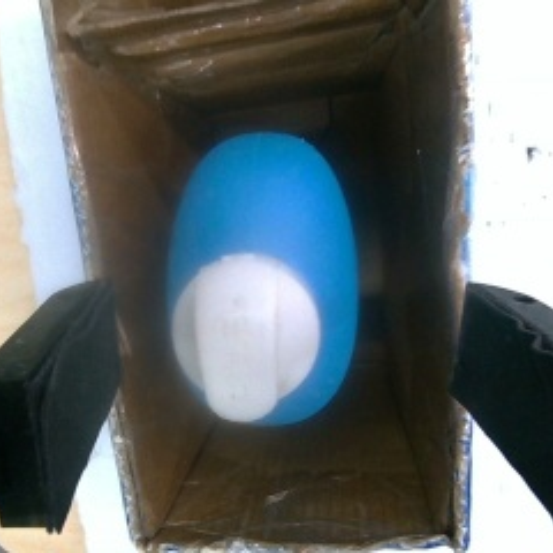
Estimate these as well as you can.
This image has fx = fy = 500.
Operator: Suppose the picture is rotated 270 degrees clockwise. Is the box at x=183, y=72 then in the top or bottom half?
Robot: bottom
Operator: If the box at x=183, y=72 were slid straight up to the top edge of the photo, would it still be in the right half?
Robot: no
